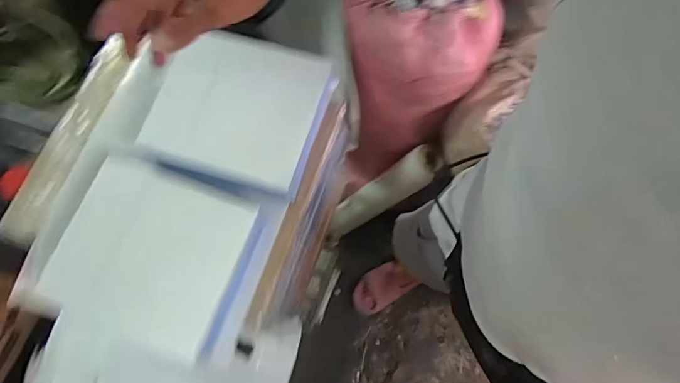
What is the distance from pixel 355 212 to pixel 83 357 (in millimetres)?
729

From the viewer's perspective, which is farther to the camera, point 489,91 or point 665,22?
point 489,91

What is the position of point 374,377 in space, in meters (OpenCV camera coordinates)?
(0.113, 0.611, 1.352)

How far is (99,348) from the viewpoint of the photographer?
0.845 metres

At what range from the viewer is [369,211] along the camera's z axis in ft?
3.868

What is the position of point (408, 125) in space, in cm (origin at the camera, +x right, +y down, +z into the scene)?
(16.9, -16.3, 100.7)

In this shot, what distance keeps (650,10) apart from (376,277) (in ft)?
4.113

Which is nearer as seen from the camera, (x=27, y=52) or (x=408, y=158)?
(x=408, y=158)

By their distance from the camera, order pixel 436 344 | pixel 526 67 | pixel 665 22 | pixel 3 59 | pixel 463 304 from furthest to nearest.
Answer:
1. pixel 3 59
2. pixel 436 344
3. pixel 526 67
4. pixel 463 304
5. pixel 665 22

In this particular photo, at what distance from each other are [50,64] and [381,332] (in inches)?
62.19

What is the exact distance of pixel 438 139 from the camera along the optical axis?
40.57 inches

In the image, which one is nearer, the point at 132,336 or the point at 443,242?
the point at 443,242

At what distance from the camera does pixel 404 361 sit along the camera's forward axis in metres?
1.364

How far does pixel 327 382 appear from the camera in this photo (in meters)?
1.327

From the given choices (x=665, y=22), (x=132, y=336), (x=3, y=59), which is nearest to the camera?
(x=665, y=22)

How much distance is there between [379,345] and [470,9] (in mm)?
1037

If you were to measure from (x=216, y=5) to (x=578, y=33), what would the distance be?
0.259m

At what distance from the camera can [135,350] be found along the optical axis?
0.871 metres

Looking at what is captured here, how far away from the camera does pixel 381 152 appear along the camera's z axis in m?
1.174

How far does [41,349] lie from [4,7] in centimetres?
133.9

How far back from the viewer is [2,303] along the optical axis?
2.839 ft

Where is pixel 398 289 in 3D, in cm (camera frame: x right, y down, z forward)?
(19.6, 32.6, 137.1)

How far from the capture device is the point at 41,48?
5.277 feet
